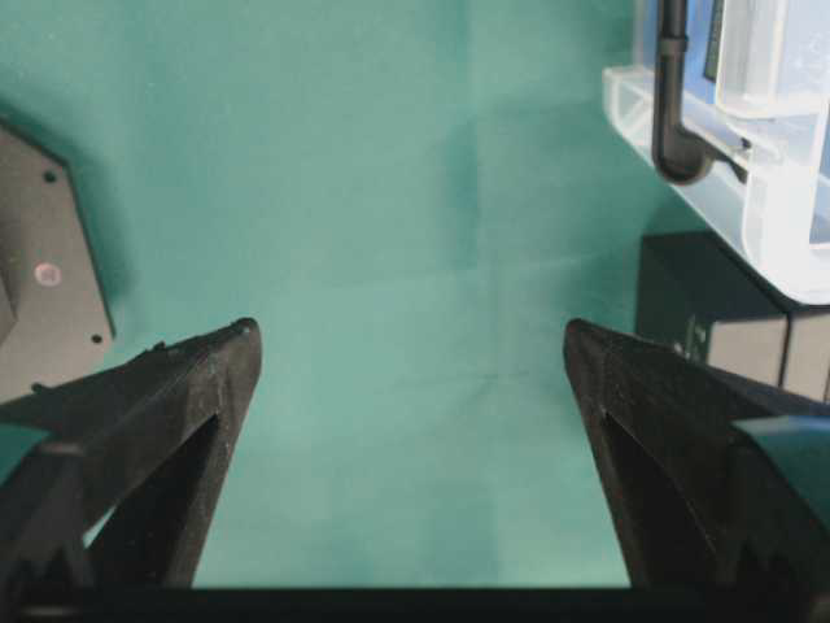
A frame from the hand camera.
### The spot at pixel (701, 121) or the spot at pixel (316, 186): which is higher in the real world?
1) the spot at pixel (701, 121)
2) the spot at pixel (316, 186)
1) the spot at pixel (701, 121)

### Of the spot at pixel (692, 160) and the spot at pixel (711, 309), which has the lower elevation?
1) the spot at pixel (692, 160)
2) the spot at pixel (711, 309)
2) the spot at pixel (711, 309)

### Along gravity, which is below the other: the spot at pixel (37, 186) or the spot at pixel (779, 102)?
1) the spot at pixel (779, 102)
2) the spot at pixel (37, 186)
2) the spot at pixel (37, 186)

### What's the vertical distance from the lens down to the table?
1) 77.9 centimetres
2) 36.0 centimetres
2) 36.0 centimetres

